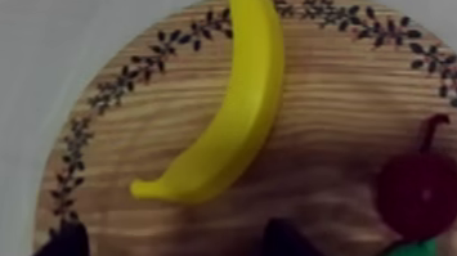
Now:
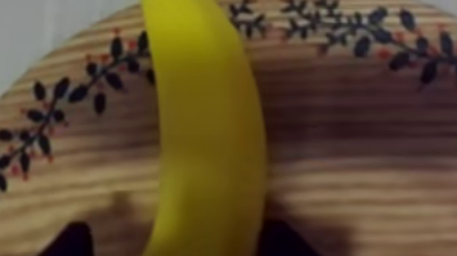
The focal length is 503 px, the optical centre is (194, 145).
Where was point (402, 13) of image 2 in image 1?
[367, 9]
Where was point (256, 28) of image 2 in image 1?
[287, 12]
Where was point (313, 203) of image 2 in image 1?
[308, 107]
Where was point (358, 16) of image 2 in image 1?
[343, 9]
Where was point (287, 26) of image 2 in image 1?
[304, 12]
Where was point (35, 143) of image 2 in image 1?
[155, 65]
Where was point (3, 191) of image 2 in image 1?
[130, 91]
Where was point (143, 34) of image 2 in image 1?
[226, 10]
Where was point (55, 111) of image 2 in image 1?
[170, 47]
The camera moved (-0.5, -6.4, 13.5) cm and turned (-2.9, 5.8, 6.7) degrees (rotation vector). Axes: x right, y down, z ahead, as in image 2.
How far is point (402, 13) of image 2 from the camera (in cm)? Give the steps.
Same point in image 1: (367, 9)
Lens distortion: too large to triangulate
Depth by eye ~ 15.6 cm
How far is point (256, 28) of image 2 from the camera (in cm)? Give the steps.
Same point in image 1: (287, 12)
Lens distortion: too large to triangulate
Depth by eye ~ 17.0 cm
